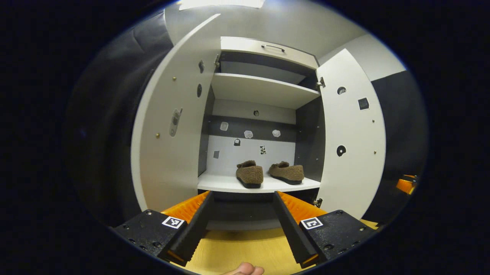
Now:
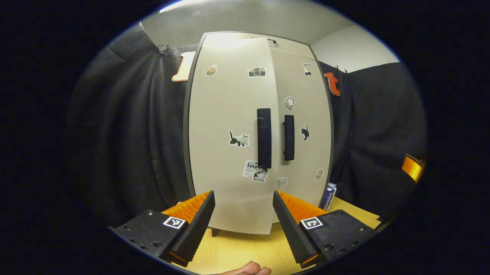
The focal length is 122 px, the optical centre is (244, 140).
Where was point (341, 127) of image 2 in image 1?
hidden
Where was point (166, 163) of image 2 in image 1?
hidden
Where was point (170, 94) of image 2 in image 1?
hidden
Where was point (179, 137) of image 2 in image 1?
hidden
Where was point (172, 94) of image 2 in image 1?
hidden
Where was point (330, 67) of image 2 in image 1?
hidden
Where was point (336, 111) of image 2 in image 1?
hidden
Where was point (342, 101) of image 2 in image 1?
hidden
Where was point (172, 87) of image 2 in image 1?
hidden
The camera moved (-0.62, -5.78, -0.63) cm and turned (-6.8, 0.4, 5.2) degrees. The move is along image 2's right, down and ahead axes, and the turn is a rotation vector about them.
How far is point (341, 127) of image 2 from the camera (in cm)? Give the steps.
Match in image 1: hidden, so can't triangulate
Depth ~ 75.8 cm
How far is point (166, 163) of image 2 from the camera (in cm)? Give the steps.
Match in image 1: hidden, so can't triangulate
Depth ~ 64.4 cm
